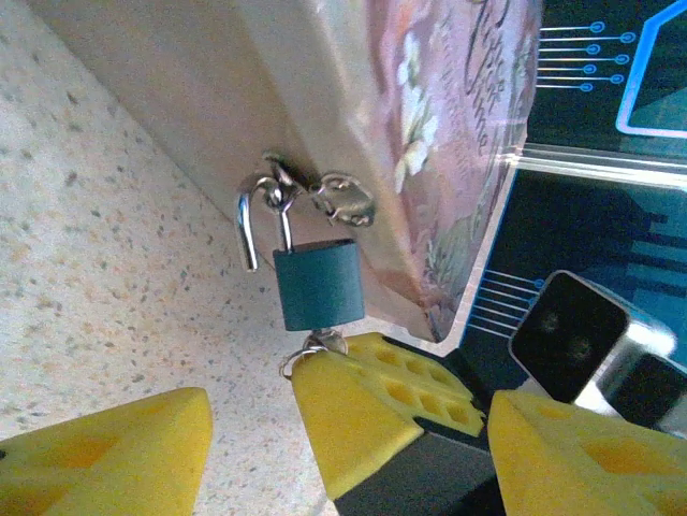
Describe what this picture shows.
Yellow gripper fingers are near an open padlock hanging from the metal clasp of a pink floral box, with a speckled surface and a dark mat with blue line graphics around it.
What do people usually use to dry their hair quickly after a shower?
A hair dryer
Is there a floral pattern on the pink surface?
Yes, the pink surface has flowers on it.
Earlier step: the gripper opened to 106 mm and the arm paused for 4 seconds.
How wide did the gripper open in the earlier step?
The gripper opened to 106 mm.
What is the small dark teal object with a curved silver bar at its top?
A padlock
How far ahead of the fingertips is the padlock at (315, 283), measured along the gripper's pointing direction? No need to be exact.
approximately 4 cm
